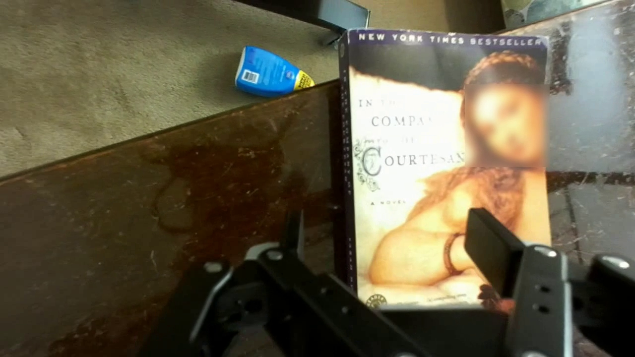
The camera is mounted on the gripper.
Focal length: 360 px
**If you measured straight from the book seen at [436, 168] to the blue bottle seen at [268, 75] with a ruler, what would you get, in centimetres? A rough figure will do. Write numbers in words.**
seventy-four centimetres

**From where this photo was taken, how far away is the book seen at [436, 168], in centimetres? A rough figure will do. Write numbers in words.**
twenty-three centimetres

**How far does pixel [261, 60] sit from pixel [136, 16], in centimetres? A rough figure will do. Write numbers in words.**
thirty-one centimetres

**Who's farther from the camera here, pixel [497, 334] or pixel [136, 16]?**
pixel [136, 16]

